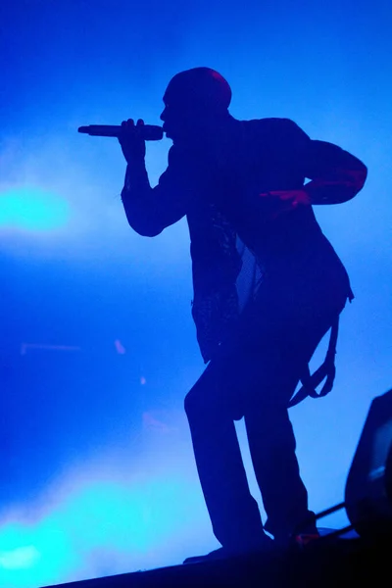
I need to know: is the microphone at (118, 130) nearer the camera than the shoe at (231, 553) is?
no
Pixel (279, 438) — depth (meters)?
roughly 2.48 meters
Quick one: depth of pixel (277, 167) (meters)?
roughly 2.78 meters
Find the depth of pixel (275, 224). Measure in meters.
roughly 2.70 meters
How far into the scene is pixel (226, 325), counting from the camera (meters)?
roughly 2.70 meters
